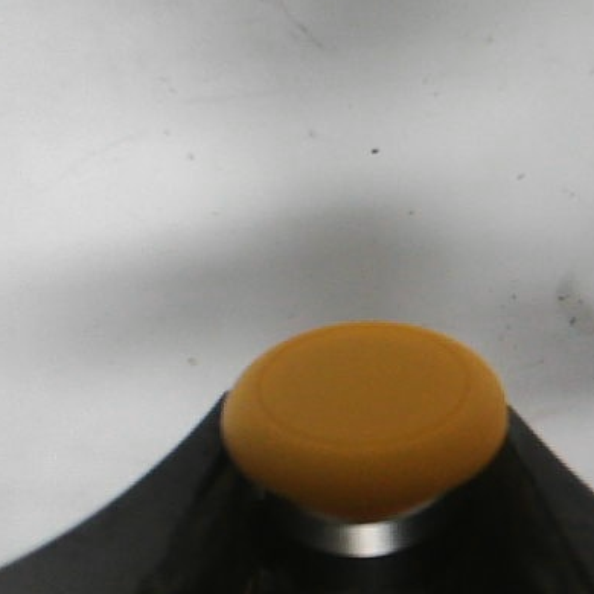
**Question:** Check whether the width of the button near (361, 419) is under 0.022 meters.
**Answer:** No

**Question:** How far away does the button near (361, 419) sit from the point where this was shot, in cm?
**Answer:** It's about 9.6 centimeters away.

